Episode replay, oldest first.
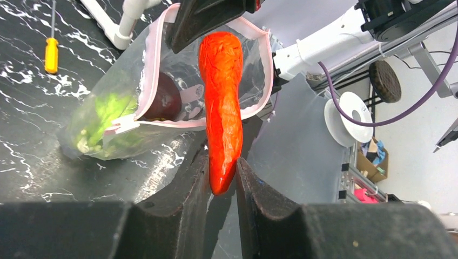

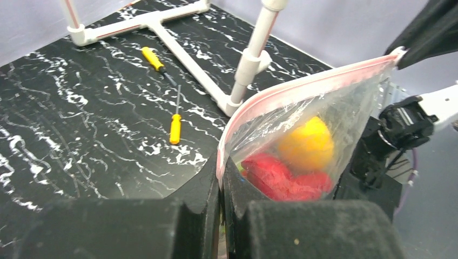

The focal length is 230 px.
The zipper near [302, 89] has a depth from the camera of 149 mm.
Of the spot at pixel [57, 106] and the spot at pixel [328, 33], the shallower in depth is the spot at pixel [57, 106].
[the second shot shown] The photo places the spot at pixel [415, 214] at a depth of 484 mm.
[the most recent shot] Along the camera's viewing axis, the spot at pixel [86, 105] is 481 mm out.
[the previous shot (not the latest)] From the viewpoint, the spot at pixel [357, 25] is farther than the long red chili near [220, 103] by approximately 267 mm.
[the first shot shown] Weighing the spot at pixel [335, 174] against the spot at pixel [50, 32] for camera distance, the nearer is the spot at pixel [50, 32].
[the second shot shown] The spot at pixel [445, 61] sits 600 mm from the camera.
